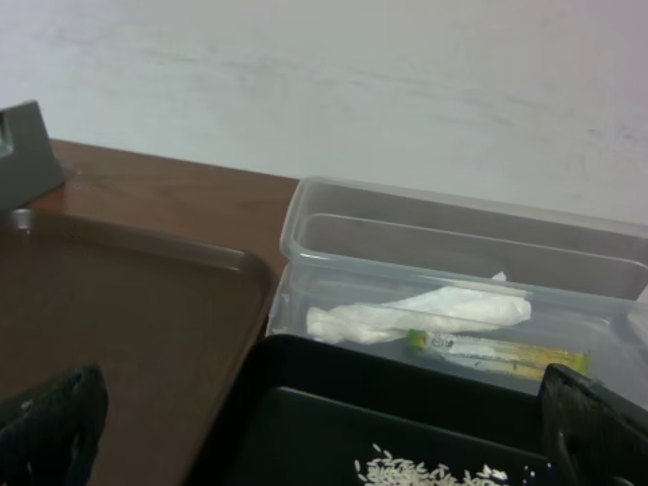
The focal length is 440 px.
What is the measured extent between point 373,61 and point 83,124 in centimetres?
41.9

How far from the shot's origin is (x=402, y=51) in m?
0.525

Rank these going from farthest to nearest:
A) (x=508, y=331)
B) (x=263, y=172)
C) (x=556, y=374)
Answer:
(x=263, y=172) > (x=508, y=331) > (x=556, y=374)

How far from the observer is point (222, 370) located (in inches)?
12.15

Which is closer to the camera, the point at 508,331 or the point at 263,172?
the point at 508,331

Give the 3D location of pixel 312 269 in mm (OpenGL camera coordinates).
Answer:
(-7, -16, -271)

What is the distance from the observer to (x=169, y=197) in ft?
1.719

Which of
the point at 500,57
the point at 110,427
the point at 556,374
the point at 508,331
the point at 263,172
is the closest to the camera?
the point at 556,374

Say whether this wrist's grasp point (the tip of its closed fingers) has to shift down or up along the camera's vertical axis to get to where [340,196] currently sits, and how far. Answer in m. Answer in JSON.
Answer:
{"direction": "up", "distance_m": 0.074}

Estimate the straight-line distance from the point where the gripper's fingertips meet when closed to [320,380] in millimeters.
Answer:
209

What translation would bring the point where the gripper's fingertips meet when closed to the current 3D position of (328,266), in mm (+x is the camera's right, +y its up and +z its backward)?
(5, 20, -170)

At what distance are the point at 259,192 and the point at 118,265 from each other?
0.222 meters

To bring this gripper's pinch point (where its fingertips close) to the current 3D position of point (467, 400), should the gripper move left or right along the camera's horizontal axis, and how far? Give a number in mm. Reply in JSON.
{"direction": "right", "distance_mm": 93}

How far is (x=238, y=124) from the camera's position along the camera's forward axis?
1.945ft

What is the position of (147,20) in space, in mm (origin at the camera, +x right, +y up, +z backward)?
(-221, 279, -541)

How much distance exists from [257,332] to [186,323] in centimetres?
5.7

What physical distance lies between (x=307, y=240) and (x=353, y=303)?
0.101 meters

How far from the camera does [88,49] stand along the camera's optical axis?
0.566 m

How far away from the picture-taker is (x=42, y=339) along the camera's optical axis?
309 mm

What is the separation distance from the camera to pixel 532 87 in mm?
527

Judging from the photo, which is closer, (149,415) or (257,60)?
(149,415)

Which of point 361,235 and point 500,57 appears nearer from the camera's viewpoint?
point 361,235

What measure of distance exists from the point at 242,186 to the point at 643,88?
0.497 metres

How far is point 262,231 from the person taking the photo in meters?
0.488

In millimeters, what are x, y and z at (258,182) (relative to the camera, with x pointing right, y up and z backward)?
(-89, 82, -596)

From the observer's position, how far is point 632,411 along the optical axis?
7.3cm

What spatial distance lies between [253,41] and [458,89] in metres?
0.260
